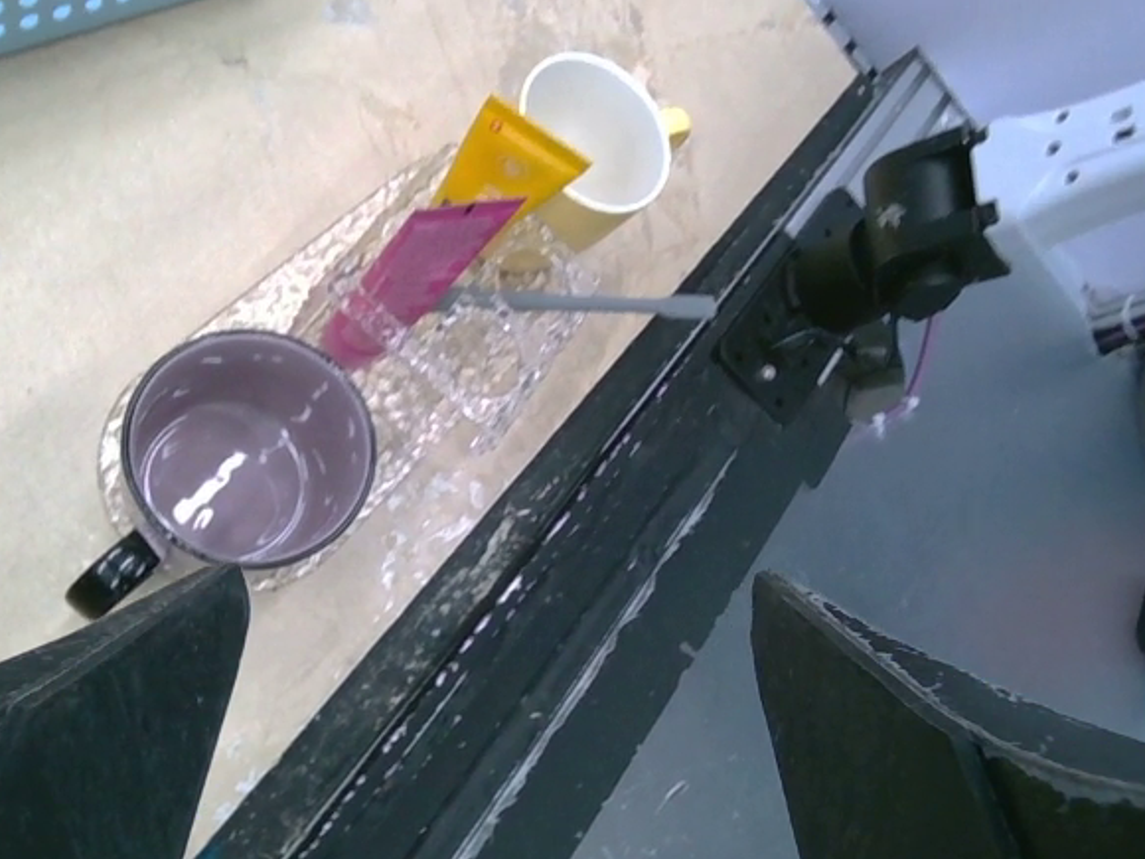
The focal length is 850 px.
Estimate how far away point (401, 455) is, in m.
0.43
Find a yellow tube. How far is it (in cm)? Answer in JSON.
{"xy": [512, 162], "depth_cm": 33.1}
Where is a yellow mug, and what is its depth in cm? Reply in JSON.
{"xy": [587, 103], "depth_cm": 42.6}
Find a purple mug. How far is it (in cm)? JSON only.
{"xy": [245, 431], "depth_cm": 38.4}
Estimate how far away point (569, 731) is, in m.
0.43
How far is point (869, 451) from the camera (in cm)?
58.2
